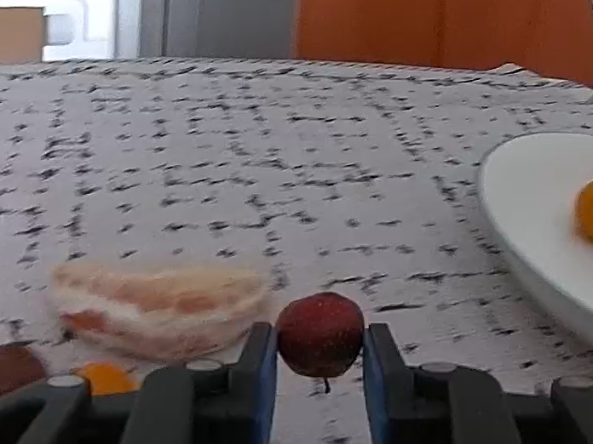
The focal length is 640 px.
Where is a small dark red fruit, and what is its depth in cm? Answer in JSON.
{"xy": [319, 333], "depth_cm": 14.2}
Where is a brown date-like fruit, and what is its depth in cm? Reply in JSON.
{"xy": [15, 370], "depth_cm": 18.2}
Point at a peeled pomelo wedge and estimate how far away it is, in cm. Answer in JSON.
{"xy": [160, 306], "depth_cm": 21.7}
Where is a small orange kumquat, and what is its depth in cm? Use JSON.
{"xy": [105, 376], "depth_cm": 18.6}
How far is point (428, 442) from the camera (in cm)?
9.6
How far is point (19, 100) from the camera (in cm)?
38.4
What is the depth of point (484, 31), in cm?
82.8
